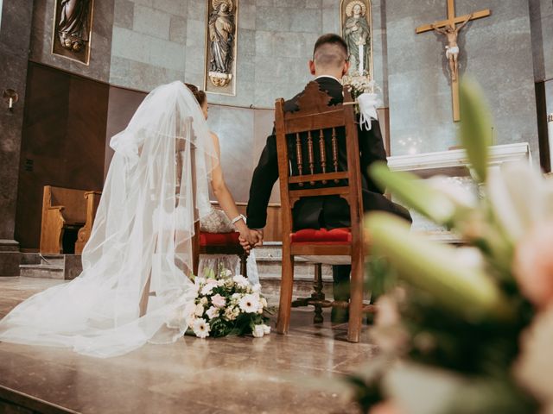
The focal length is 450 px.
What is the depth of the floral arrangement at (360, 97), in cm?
255.7
